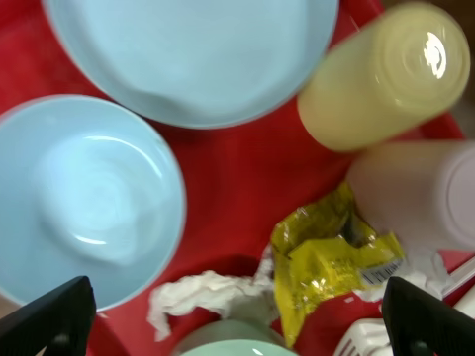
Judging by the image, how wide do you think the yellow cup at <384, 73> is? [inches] About 2.3 in
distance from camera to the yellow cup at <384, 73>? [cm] About 15.0 cm
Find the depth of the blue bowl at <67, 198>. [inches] About 8.5 in
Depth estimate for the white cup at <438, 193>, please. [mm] About 154 mm
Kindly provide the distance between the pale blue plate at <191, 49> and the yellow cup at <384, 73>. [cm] About 12.9 cm
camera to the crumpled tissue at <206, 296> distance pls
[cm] About 20.7 cm
